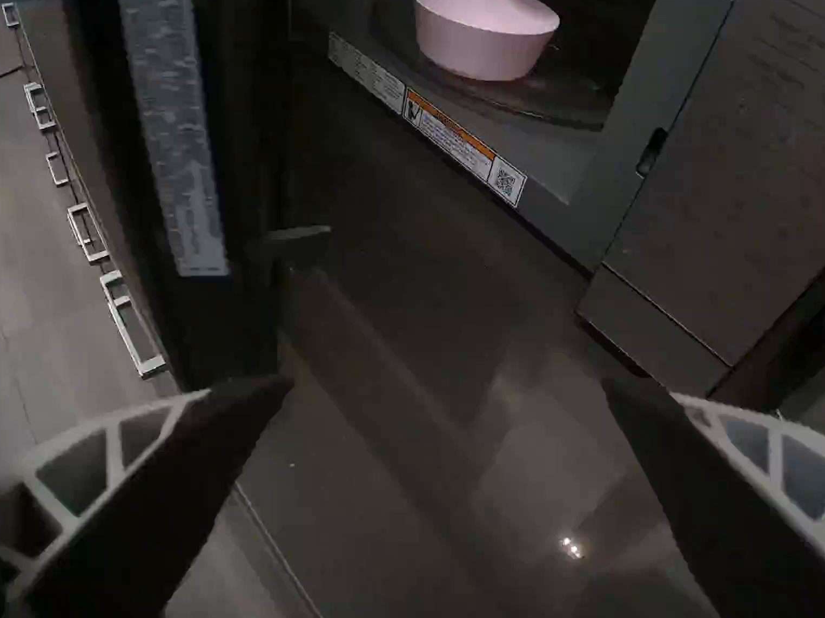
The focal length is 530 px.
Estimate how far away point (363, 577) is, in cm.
20.7
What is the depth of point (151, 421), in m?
0.08
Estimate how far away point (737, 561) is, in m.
0.07
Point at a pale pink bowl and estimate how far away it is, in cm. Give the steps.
Location: (485, 32)
Edges: (415, 10), (543, 50)
Size in the image = √((543 - 415)² + (50 - 10)²) = 134 px
Actual size ≈ 10.1 cm
Distance from the camera = focal length · actual size / size in the image = 530 · 10.1 / 134 = 39.9 cm
